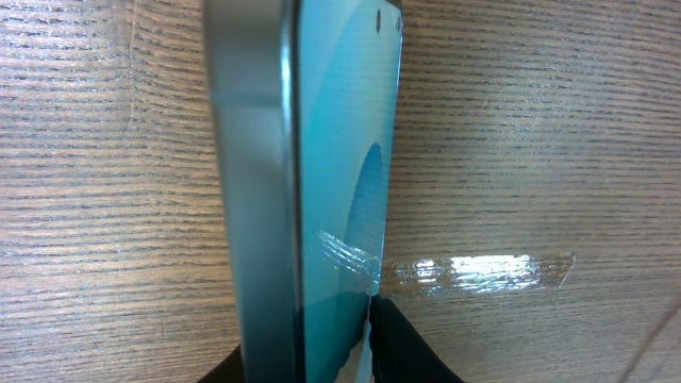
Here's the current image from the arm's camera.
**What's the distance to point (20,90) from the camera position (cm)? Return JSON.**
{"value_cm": 7.6}

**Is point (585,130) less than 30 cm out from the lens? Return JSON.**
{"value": true}

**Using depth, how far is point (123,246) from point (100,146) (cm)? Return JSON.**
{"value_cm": 2.9}

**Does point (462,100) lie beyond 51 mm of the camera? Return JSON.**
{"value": true}

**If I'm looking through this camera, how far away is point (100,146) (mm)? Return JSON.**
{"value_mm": 84}

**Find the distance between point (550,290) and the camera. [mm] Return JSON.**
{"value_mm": 144}

